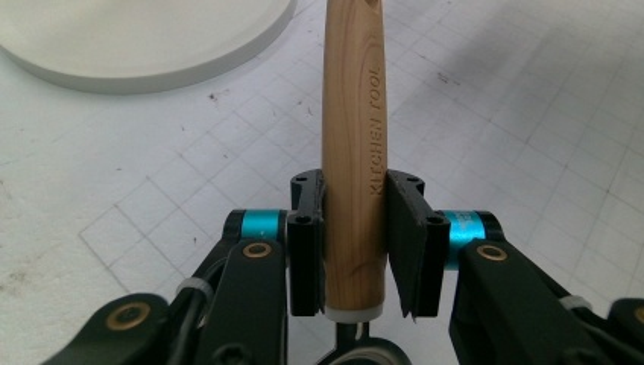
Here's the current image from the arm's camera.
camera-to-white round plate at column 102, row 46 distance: 0.198 meters.
